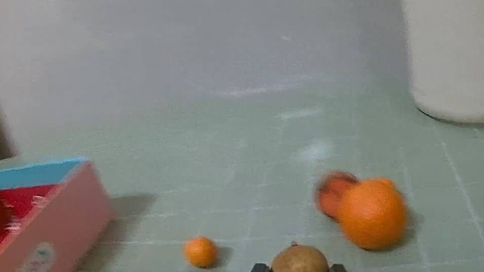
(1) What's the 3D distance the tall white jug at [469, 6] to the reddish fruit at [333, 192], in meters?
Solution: 0.196 metres.
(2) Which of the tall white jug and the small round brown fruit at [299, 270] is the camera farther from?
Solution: The tall white jug.
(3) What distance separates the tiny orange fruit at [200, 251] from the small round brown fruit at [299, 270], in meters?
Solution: 0.112 metres.
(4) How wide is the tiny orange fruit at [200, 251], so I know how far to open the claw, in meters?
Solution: 0.022 metres.
